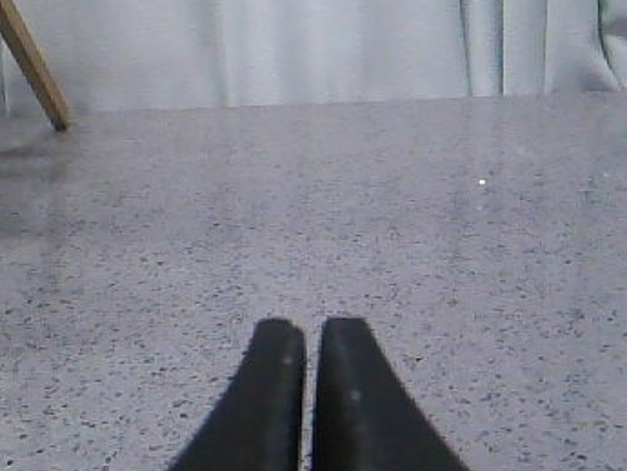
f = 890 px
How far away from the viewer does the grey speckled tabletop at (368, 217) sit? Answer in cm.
49.0cm.
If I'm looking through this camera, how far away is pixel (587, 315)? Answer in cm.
37.4cm.
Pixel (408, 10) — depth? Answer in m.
0.689m.
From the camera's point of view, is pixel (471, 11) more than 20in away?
Yes.
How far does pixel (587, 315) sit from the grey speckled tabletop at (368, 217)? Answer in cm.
14.8cm.
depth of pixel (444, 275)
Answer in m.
0.416m.
